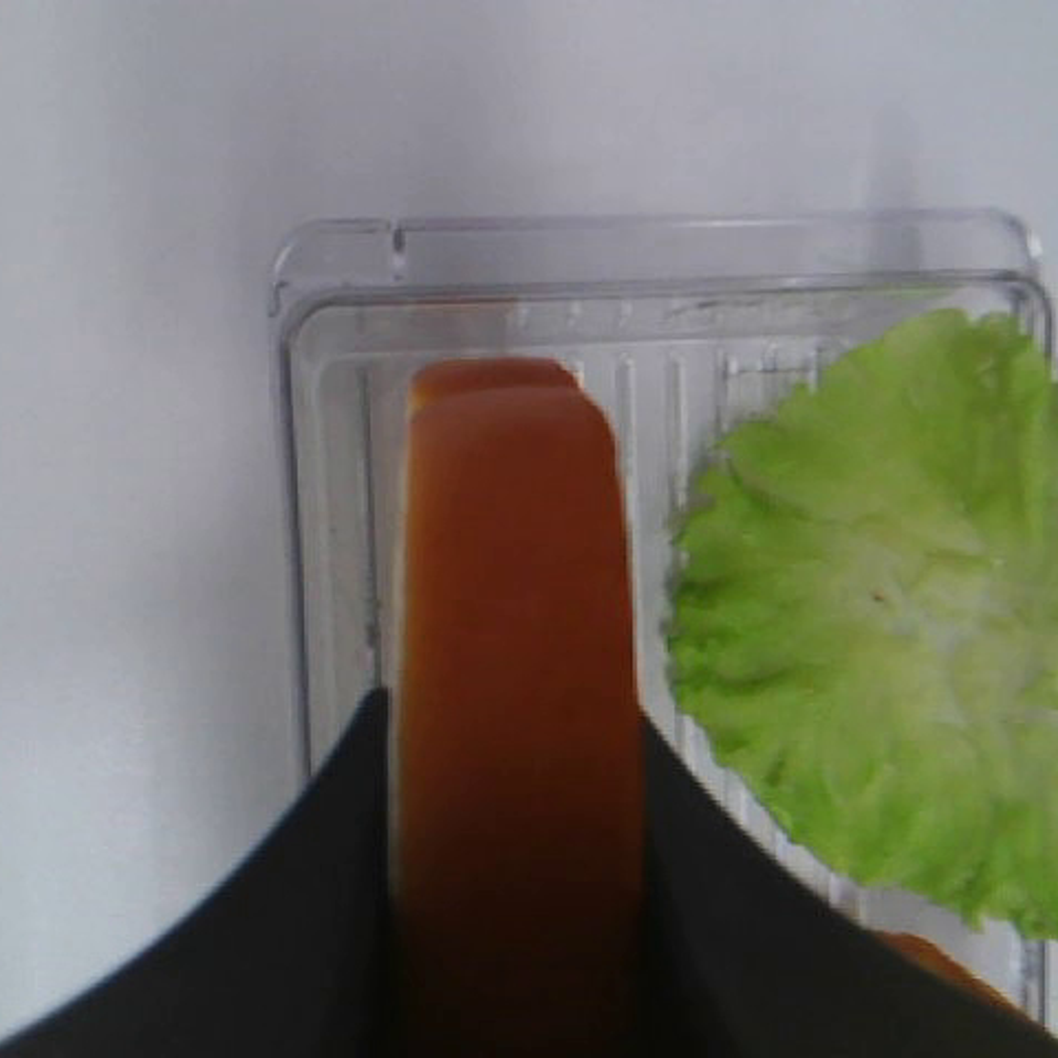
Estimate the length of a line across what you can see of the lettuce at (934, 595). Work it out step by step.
True size: about 11.5 cm
Edges: (934, 314), (934, 898)
Size in pixels = 898 - 314 = 584 px
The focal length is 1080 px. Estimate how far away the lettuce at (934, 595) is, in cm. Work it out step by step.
Distance = focal length * true size / size in pixels = 1080 * 11.5 / 584 = 21.3 cm
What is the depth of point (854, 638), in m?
0.22
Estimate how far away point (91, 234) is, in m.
0.21
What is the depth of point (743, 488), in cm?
22.8
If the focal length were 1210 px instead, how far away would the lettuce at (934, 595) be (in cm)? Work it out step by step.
Distance = focal length * true size / size in pixels = 1210 * 11.5 / 584 = 23.8 cm
